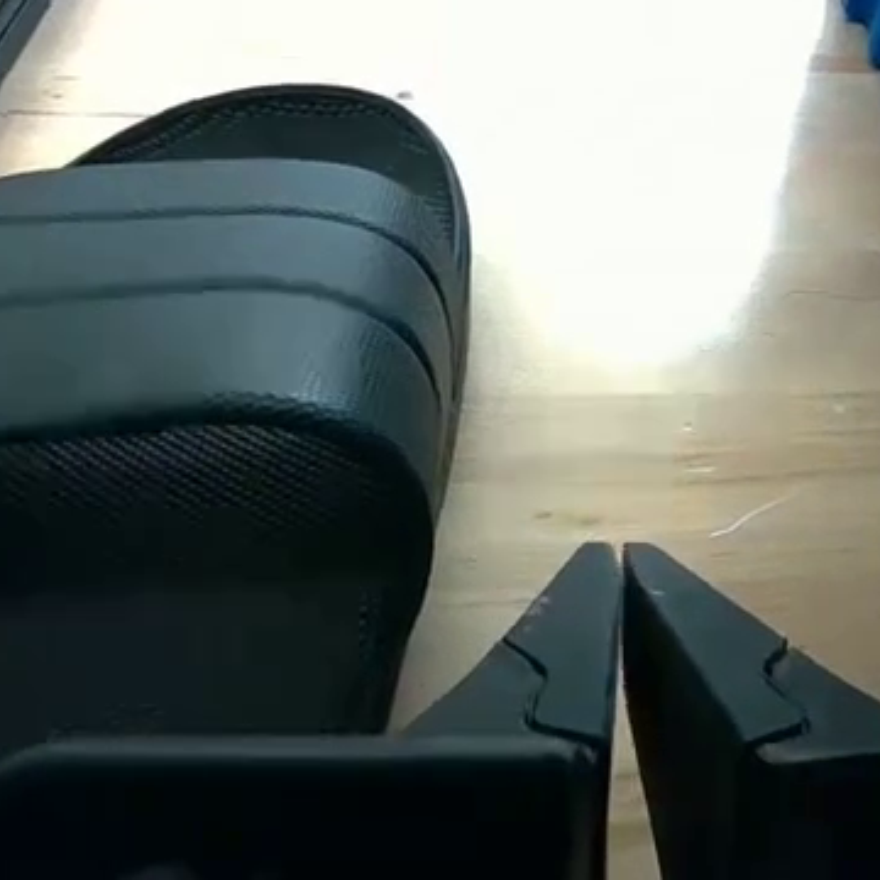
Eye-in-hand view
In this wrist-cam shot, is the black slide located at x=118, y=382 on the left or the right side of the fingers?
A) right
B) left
B) left
